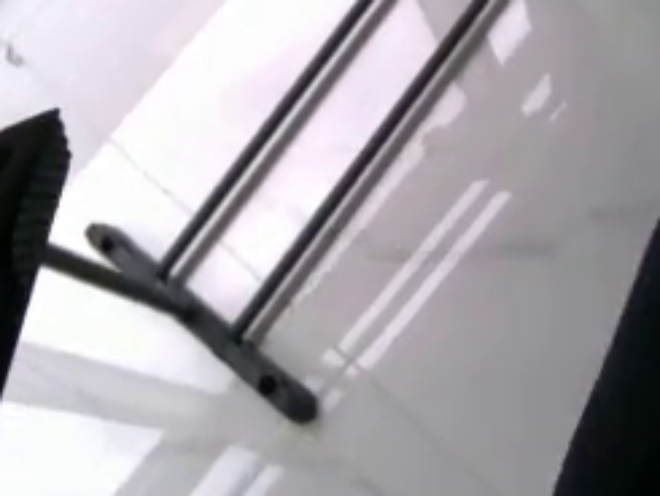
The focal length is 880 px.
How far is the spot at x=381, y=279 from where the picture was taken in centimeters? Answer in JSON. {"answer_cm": 102.4}
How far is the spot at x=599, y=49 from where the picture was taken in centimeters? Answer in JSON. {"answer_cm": 102.5}
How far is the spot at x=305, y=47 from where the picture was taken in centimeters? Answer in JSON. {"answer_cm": 114.4}
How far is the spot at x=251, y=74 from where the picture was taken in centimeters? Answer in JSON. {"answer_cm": 115.6}
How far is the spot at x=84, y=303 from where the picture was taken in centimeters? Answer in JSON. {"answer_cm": 113.2}
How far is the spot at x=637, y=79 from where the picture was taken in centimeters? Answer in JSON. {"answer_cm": 100.2}
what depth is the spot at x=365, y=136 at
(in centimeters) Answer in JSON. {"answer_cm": 108.0}
